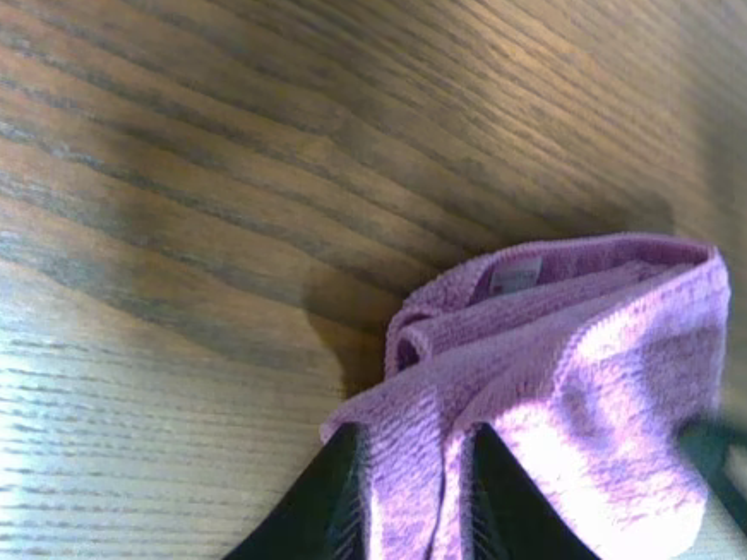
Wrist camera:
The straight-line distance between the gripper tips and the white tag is 112 millimetres.
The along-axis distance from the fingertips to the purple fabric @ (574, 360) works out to 58 millimetres.
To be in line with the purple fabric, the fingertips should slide 48 millimetres to the right.
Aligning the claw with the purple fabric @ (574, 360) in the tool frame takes 48 millimetres to the right and 25 millimetres down.
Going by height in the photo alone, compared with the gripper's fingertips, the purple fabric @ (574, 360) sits higher.
